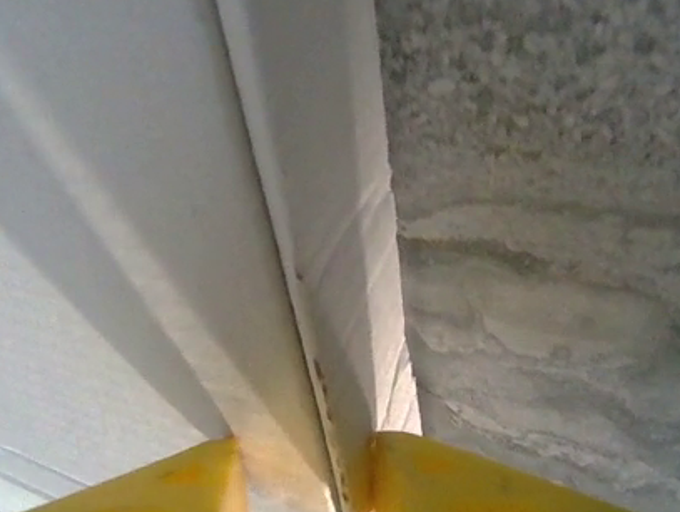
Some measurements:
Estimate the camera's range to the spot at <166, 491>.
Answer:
7.5cm.
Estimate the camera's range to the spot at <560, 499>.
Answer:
7.3cm.
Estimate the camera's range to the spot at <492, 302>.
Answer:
9.8cm.
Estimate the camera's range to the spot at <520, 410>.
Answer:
10.9cm.
